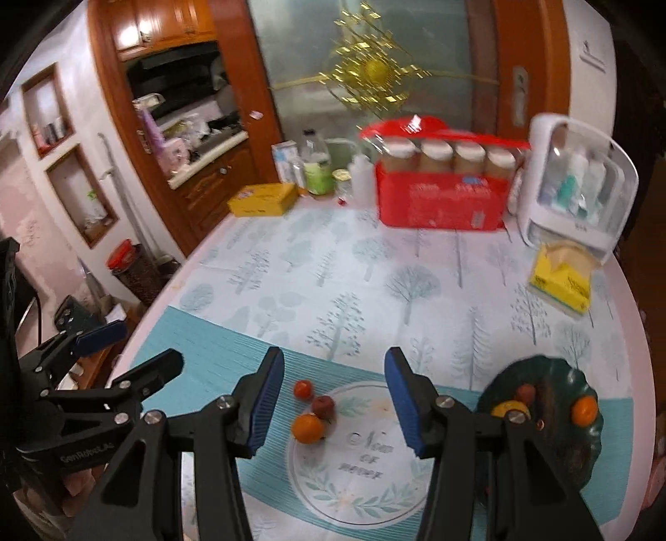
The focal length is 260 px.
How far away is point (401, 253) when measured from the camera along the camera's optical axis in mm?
476

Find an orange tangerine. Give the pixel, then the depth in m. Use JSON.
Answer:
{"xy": [308, 428], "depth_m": 0.266}

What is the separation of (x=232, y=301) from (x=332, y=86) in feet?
1.885

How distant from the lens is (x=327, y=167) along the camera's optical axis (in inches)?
23.11

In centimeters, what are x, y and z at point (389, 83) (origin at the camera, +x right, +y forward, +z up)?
(13.1, 44.9, 48.0)

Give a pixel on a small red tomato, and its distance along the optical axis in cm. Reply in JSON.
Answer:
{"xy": [302, 389], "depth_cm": 31.1}

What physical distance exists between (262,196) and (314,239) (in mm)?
223

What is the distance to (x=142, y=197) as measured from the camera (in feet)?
3.458

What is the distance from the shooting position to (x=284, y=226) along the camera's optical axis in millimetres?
598

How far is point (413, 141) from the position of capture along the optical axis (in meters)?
0.379

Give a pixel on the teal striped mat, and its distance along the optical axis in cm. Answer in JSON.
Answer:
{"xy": [207, 370], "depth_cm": 37.1}

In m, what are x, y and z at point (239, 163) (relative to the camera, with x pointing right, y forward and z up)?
(-0.666, 1.557, 0.862)

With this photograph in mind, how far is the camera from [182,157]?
115.0 centimetres

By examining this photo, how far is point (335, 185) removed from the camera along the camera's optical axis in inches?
24.84

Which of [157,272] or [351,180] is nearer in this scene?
[351,180]

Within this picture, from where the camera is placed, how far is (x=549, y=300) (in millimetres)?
334

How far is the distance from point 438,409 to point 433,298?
0.349 meters

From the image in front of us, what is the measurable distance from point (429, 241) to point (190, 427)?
0.503m

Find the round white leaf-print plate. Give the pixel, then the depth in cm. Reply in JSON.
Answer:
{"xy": [357, 495], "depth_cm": 22.6}

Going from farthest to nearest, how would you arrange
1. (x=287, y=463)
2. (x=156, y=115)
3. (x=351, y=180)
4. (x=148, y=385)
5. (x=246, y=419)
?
1. (x=156, y=115)
2. (x=351, y=180)
3. (x=287, y=463)
4. (x=148, y=385)
5. (x=246, y=419)

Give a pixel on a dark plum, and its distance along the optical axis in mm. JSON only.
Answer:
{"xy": [324, 406], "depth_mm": 287}

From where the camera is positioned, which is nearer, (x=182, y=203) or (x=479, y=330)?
(x=479, y=330)
